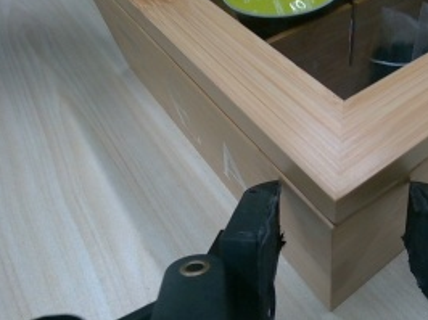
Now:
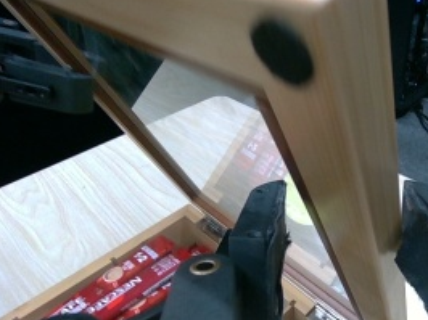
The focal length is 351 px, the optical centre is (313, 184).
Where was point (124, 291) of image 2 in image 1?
out of view
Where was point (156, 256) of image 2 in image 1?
out of view
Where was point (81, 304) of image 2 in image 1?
out of view
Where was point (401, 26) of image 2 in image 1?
out of view
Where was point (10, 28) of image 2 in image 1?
out of view
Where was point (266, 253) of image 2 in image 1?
on the gripper
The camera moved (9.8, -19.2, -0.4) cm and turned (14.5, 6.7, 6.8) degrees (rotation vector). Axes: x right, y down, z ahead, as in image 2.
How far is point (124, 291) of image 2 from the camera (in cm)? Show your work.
Same point in image 1: out of view, so can't triangulate
Depth ≈ 25.3 cm
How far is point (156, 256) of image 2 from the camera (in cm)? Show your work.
Same point in image 1: out of view, so can't triangulate
Depth ≈ 28.3 cm
